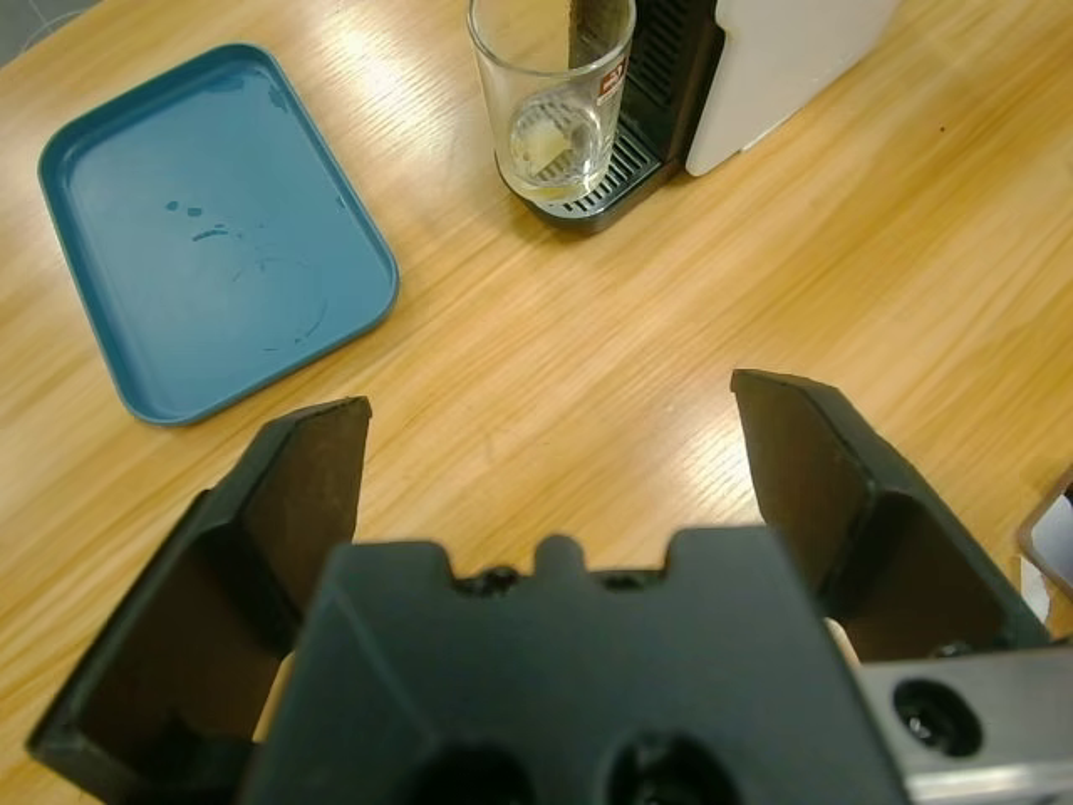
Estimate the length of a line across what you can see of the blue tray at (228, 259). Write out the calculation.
Real size ≈ 17.2 cm
Edge pixels: (82, 299), (336, 162)
Size in pixels = sqrt((336 - 82)^2 + (299 - 162)^2) = 289 px
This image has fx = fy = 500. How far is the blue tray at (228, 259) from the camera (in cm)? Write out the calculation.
Distance from the camera = focal length * real size / size in pixels = 500 * 17.2 / 289 = 29.8 cm
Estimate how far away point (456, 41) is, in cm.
34.4
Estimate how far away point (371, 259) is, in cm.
30.4
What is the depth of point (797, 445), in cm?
9.6
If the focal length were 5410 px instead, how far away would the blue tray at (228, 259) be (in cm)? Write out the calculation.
Distance from the camera = focal length * real size / size in pixels = 5410 * 17.2 / 289 = 322.0 cm
